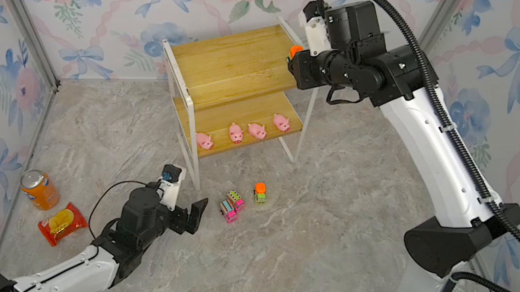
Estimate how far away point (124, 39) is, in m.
1.14
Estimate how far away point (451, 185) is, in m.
0.45
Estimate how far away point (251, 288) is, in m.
0.82
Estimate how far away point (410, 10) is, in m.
1.05
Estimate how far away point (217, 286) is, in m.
0.83
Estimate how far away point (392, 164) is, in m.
1.03
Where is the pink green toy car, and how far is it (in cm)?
(234, 198), 92.6 cm
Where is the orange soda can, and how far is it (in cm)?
(37, 184), 86.2 cm
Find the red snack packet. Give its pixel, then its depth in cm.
(67, 219), 90.2 cm
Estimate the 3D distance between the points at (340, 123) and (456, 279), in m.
0.63
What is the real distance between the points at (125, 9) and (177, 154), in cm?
44.5
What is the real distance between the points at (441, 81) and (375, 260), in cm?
56.8
